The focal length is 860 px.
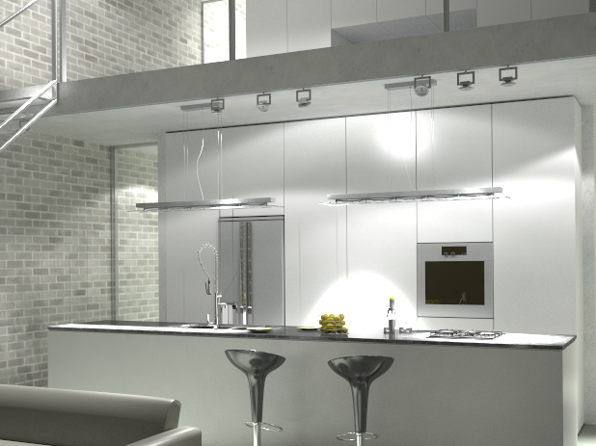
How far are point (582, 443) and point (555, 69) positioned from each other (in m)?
3.12

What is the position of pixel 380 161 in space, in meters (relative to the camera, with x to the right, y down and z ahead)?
(0.79, -0.59, 8.43)

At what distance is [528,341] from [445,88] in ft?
7.60

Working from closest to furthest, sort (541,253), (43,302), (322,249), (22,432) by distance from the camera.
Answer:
(22,432)
(541,253)
(322,249)
(43,302)

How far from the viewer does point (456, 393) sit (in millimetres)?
6153

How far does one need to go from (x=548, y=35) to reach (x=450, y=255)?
7.94 ft

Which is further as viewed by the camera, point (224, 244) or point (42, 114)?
point (224, 244)

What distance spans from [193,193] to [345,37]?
349 centimetres

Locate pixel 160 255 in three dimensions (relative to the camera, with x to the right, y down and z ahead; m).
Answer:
(-1.52, 0.36, 9.37)

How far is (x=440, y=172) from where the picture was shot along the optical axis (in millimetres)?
8193

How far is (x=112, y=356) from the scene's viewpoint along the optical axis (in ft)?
24.0

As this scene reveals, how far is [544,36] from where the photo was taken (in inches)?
252

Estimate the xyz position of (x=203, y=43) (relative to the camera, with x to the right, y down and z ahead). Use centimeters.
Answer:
(-141, -265, 1269)

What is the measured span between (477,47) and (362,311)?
2943 millimetres

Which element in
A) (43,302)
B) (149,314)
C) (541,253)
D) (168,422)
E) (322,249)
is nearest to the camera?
(168,422)

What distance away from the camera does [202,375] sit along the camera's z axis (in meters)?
6.96

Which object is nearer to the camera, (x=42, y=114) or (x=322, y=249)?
(x=42, y=114)

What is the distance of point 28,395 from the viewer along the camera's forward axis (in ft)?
18.4

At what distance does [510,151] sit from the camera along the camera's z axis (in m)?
7.95

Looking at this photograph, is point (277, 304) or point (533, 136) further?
point (277, 304)

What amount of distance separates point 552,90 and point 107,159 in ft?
17.5

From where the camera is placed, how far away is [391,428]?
633cm

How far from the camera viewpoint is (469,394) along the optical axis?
20.1ft
